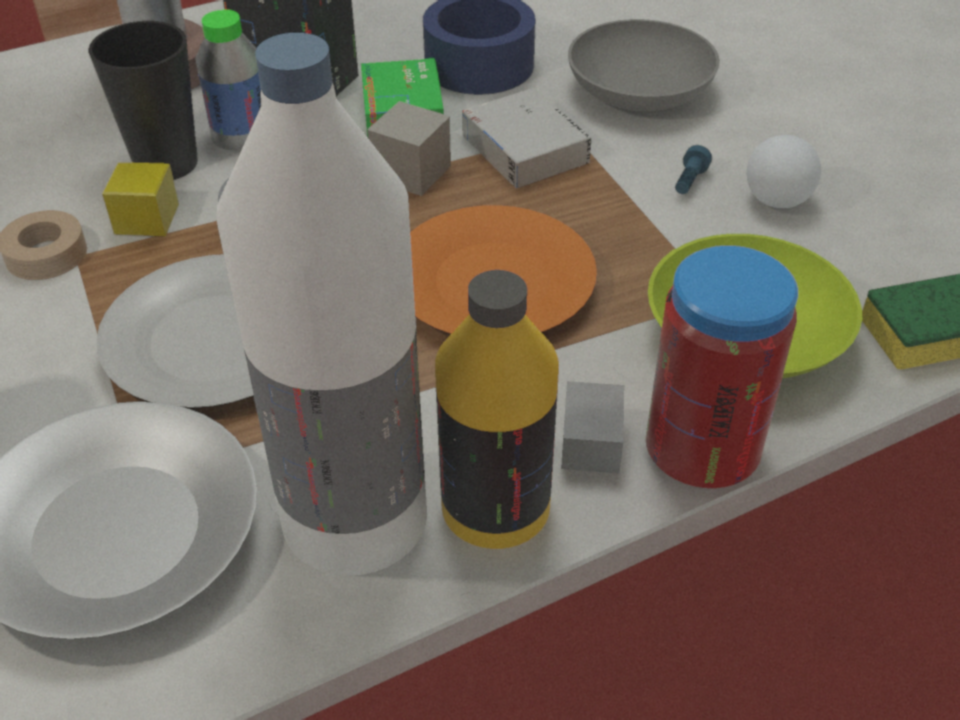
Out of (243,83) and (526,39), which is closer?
(243,83)

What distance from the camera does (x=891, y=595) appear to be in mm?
1559

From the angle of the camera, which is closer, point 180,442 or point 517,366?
point 517,366

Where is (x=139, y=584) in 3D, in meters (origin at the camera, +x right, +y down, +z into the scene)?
(-0.194, 0.128, 0.643)

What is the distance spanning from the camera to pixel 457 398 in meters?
0.58

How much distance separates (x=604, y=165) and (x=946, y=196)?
0.904 ft

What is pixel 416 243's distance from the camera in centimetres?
84.7

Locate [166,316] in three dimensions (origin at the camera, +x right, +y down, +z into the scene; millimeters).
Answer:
(-224, -31, 804)

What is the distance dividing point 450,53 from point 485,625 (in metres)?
0.55

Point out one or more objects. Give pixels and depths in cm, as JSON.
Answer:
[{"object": "bowl", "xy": [643, 63], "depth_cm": 104.7}, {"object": "plate", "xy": [118, 517], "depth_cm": 67.7}]

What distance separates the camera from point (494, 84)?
1.01 m

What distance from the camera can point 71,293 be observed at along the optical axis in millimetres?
829

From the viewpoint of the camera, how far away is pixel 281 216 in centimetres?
48.3

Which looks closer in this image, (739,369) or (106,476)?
(739,369)

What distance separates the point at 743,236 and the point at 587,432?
0.23 meters

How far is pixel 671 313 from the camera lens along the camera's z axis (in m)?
0.63

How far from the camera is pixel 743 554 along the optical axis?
1.61 meters

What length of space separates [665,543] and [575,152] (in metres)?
0.37
